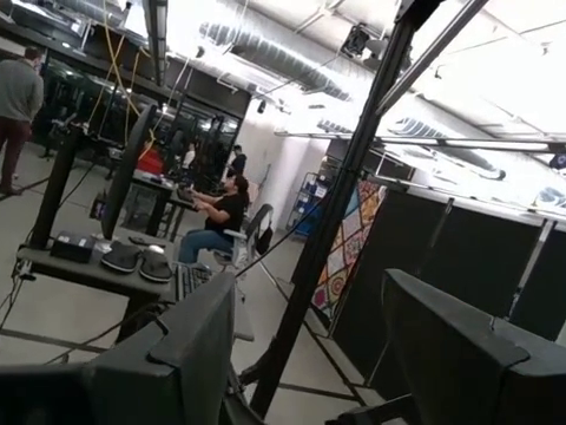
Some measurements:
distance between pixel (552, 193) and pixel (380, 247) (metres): 2.9
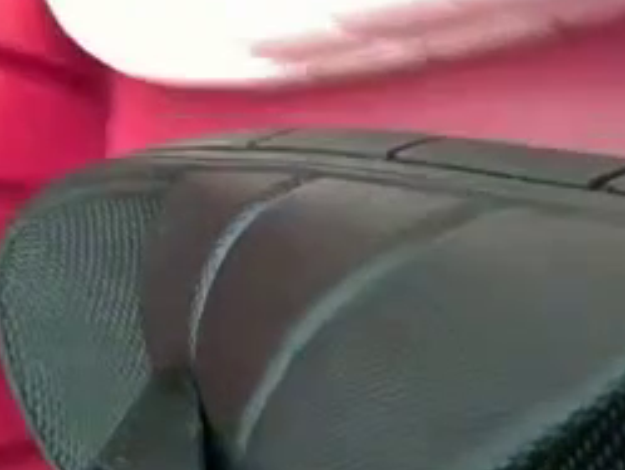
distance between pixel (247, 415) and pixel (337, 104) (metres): 0.1
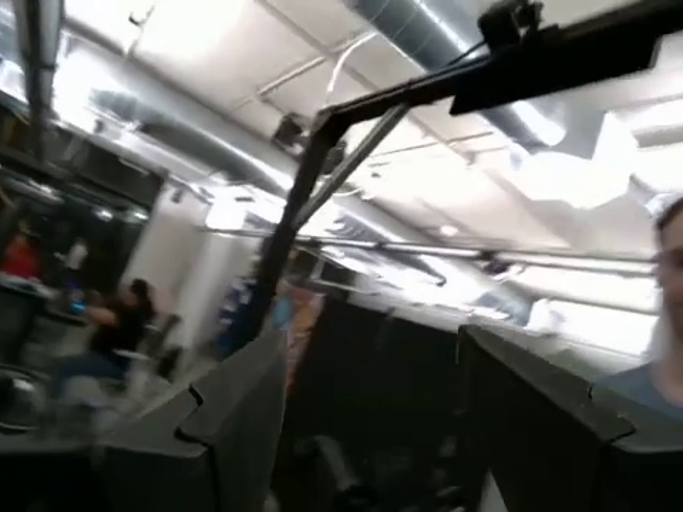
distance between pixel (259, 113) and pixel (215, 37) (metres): 0.9
